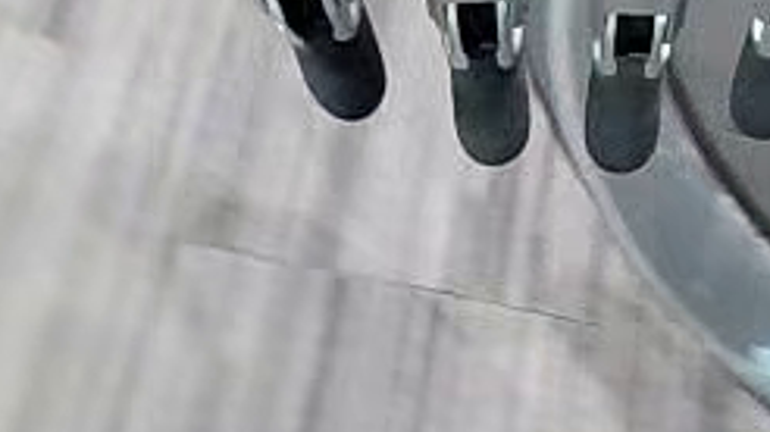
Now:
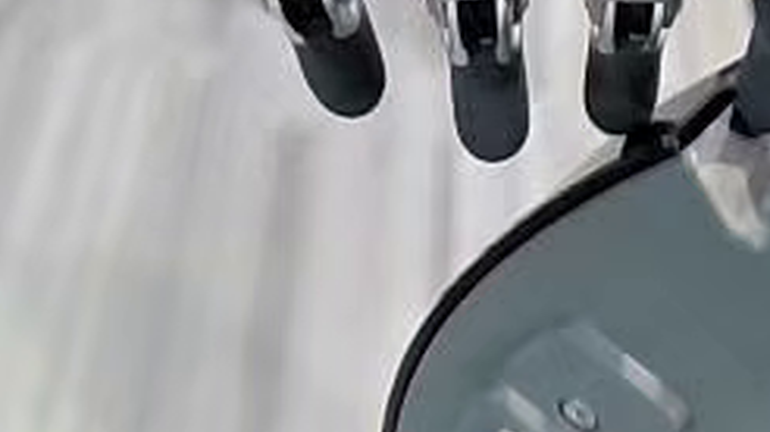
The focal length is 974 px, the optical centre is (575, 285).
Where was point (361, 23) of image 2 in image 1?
on the gripper
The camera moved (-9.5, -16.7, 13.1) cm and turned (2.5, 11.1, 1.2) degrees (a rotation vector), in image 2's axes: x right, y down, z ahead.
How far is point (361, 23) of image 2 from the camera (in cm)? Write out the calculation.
Same point in image 1: it moves with the camera, so can't triangulate
Estimated depth ≈ 16.1 cm
